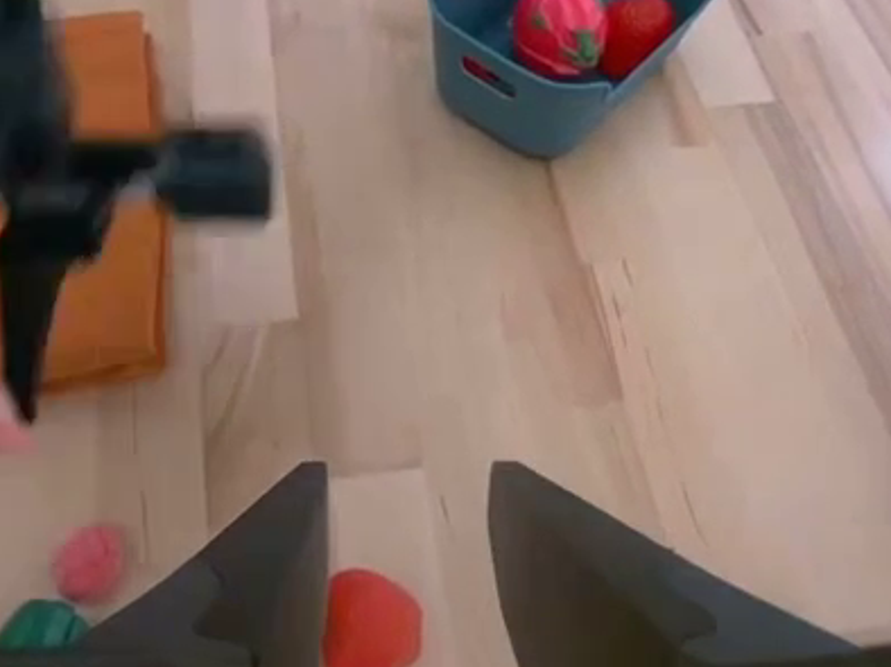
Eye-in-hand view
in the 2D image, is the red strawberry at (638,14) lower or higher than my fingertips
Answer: higher
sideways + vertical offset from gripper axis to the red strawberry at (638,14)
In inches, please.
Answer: right: 5.5, then up: 3.6
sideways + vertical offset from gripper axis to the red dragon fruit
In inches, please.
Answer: right: 3.6, then up: 3.3
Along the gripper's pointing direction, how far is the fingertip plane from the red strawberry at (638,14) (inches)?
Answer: 12.7
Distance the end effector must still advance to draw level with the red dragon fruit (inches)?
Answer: 11.8
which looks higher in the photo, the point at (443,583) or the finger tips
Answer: the finger tips
